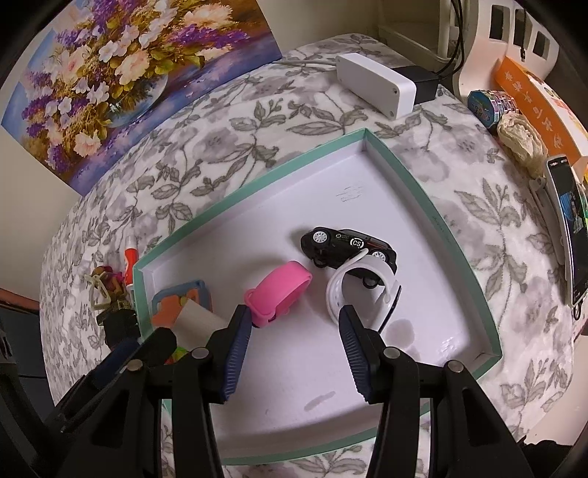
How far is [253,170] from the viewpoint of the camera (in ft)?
0.775

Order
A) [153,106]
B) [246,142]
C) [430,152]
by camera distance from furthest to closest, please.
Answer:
[153,106], [246,142], [430,152]

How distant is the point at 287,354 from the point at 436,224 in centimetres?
16.0

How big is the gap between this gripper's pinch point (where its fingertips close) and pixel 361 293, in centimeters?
6.8

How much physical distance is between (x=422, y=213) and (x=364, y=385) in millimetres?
148

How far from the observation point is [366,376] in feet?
0.228

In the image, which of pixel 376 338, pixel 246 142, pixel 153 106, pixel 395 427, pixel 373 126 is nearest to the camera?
pixel 395 427

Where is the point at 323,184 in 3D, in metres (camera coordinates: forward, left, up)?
(0.206, -0.029, 0.064)

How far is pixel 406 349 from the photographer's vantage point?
0.150m

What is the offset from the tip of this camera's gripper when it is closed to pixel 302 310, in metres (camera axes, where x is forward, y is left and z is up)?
(0.051, -0.007, -0.010)

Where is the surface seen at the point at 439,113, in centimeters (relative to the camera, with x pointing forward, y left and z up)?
(19.6, -18.1, 17.2)

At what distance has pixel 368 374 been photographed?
69 millimetres

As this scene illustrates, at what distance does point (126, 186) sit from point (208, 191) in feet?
0.721

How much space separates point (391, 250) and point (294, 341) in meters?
0.104

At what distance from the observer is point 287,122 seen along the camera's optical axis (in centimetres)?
24.4

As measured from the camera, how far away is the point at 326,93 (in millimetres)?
242

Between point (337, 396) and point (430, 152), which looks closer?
point (337, 396)

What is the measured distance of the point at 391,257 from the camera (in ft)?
0.474

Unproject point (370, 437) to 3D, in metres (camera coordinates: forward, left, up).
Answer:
(0.115, -0.056, -0.133)

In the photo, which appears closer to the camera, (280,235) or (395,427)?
(395,427)

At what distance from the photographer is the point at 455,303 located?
0.147 m

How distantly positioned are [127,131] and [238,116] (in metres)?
0.277

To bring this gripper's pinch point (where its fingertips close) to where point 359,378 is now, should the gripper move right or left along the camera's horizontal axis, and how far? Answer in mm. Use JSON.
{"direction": "right", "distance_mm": 25}

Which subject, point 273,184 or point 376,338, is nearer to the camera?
point 376,338

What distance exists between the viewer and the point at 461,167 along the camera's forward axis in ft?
0.573

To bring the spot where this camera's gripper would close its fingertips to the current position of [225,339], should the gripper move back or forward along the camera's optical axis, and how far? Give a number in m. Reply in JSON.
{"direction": "back", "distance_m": 0.042}

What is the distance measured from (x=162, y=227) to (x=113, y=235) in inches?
5.22
